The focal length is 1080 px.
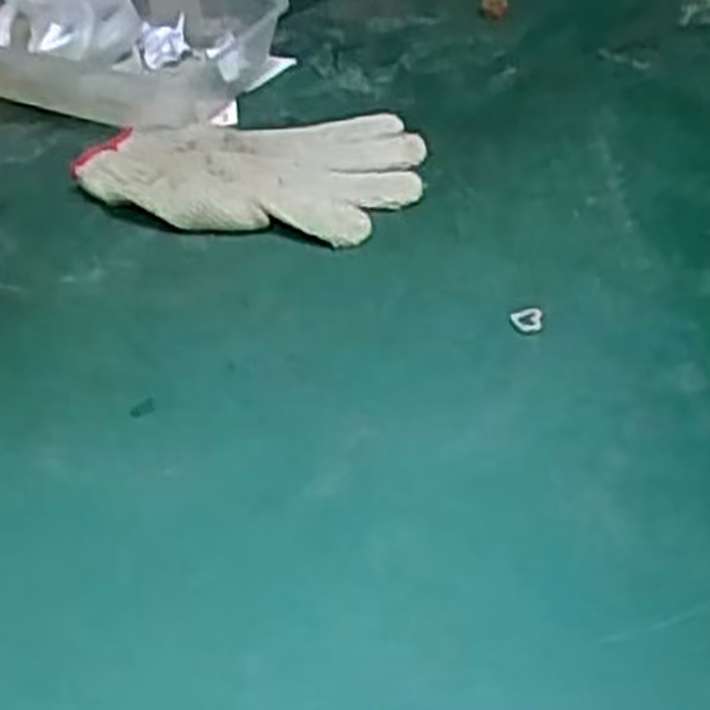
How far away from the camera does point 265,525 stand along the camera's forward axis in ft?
1.46

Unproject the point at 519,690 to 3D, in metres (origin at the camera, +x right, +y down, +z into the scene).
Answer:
(0.055, 0.114, 0.371)

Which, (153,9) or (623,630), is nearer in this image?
(623,630)

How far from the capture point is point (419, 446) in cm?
47.0

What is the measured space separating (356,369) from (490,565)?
0.445 ft

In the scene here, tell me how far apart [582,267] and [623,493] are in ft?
0.51

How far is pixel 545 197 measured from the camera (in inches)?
24.31

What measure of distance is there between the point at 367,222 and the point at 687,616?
29.1 cm

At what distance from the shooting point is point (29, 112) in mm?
787

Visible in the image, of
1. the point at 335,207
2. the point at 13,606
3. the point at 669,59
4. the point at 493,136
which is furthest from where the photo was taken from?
the point at 669,59

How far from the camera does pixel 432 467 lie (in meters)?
0.46

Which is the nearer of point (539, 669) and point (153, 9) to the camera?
point (539, 669)

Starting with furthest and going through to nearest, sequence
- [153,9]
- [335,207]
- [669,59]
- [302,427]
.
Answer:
[153,9] > [669,59] > [335,207] > [302,427]

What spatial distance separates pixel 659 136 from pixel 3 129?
45.8 cm

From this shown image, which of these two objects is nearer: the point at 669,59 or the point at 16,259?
the point at 16,259

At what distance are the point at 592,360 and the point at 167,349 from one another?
204mm

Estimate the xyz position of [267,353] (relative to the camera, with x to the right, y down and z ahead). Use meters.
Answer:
(-0.043, -0.001, 0.530)

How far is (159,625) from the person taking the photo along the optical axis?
0.41 meters

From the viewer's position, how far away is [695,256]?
1.823 ft

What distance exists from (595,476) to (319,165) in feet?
0.97

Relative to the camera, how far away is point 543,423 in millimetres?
467

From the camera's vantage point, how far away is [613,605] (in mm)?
395

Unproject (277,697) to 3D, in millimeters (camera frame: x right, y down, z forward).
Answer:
(-27, 119, 378)
